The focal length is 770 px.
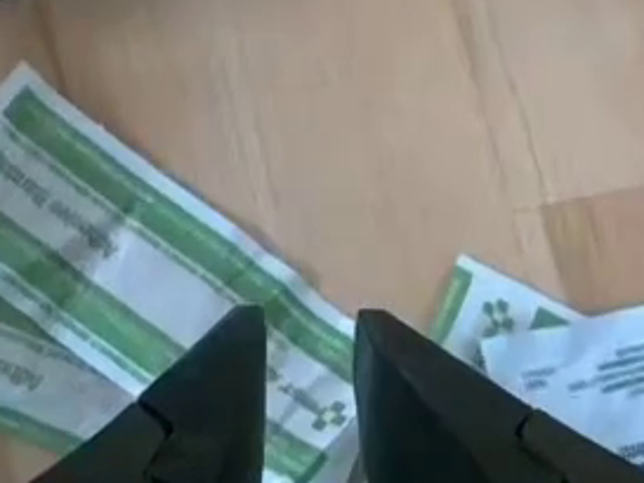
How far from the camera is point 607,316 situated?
0.145m

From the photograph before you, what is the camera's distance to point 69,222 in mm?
130

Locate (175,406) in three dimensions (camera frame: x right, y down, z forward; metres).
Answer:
(-0.014, 0.016, 0.074)

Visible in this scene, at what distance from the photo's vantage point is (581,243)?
14.9cm

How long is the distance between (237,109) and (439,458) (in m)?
0.084

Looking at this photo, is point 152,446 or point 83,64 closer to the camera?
point 152,446

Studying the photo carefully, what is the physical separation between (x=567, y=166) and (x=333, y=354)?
0.059 meters

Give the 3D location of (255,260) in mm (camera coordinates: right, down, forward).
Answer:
(-12, 3, 135)

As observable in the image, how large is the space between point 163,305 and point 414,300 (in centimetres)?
4.5

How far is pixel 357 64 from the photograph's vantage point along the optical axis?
0.147 meters

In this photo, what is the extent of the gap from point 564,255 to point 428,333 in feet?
0.102

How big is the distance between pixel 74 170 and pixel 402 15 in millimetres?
70

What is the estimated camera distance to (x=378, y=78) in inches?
5.79

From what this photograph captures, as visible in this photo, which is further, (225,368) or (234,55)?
(234,55)

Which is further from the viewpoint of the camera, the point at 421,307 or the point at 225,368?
the point at 421,307

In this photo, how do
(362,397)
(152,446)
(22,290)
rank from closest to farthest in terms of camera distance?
(152,446), (362,397), (22,290)

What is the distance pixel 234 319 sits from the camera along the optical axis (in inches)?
4.02

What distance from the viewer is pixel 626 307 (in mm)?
148

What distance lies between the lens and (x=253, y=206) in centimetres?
13.8

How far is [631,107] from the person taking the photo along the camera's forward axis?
156 mm

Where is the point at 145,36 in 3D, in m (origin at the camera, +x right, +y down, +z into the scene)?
(-0.033, -0.038, 0.140)

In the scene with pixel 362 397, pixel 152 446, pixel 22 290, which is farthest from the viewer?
pixel 22 290

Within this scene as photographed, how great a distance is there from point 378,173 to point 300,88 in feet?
0.071
